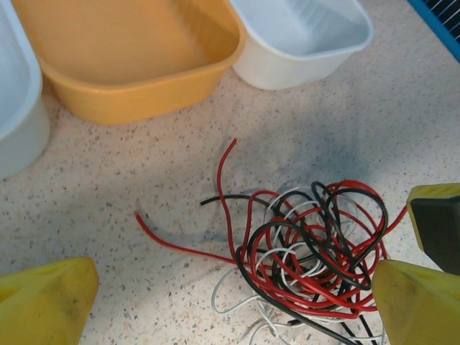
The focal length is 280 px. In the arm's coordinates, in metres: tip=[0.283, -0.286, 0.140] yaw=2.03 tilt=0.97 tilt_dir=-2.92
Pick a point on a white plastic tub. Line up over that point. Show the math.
White plastic tub: at (300, 39)
Going straight down, the gripper lands at: (177, 293)
Offset right in the image ≈ 0.126 m
Offset up in the image ≈ 0.300 m
Image right, in the arm's axes = (cos(yaw), sin(yaw)) = (cos(2.03), sin(2.03)) = (-0.443, 0.896)
Image up, in the arm's axes = (-sin(yaw), cos(yaw)) = (-0.896, -0.443)
Move = offset right × image right + offset up × image up = 0.126 × (-0.443, 0.896) + 0.300 × (-0.896, -0.443) = (-0.325, -0.020) m
New position = tip + move = (0.283, -0.286) + (-0.325, -0.020) = (-0.042, -0.306) m
Length of the move = √((-0.325)² + (-0.020)²) = 0.326 m
Already lined up (within 0.02 m)? 0.326 ≥ 0.02, so no
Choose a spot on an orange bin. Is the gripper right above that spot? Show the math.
Orange bin: at (123, 61)
Going straight down, the gripper lands at: (177, 293)
Offset right in the image ≈ -0.071 m
Offset up in the image ≈ 0.198 m
Image right, in the arm's axes = (cos(yaw), sin(yaw)) = (cos(2.03), sin(2.03)) = (-0.443, 0.896)
Image up, in the arm's axes = (-sin(yaw), cos(yaw)) = (-0.896, -0.443)
Move = offset right × image right + offset up × image up = -0.071 × (-0.443, 0.896) + 0.198 × (-0.896, -0.443) = (-0.146, -0.151) m
New position = tip + move = (0.283, -0.286) + (-0.146, -0.151) = (0.137, -0.437) m
Length of the move = √((-0.146)² + (-0.151)²) = 0.210 m
Lined up (within 0.02 m)? 0.210 ≥ 0.02, so no
